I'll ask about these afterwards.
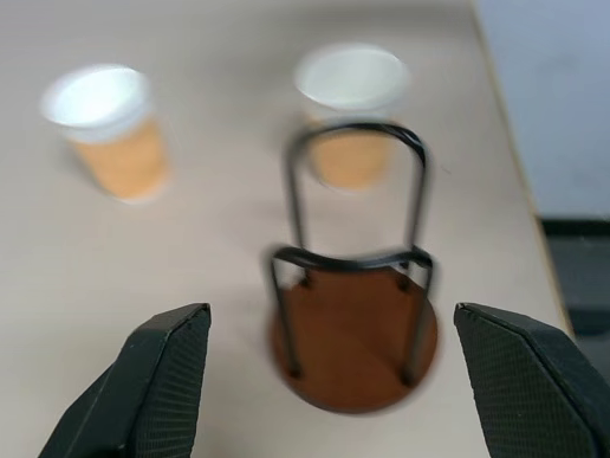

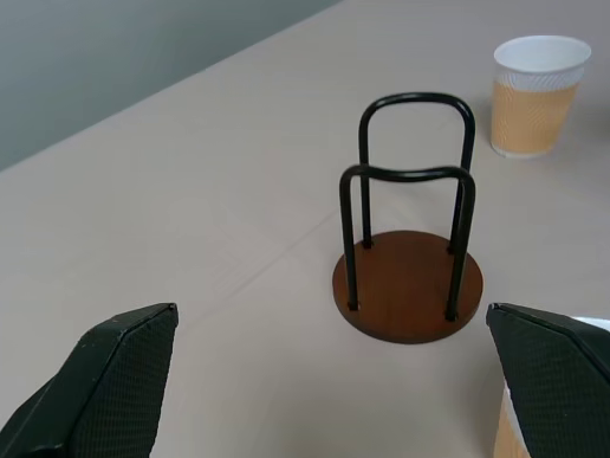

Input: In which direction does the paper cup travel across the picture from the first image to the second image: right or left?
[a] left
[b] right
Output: [b] right
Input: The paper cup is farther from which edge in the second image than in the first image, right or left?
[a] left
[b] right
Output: [a] left
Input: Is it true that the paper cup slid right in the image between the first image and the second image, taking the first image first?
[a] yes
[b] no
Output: [a] yes
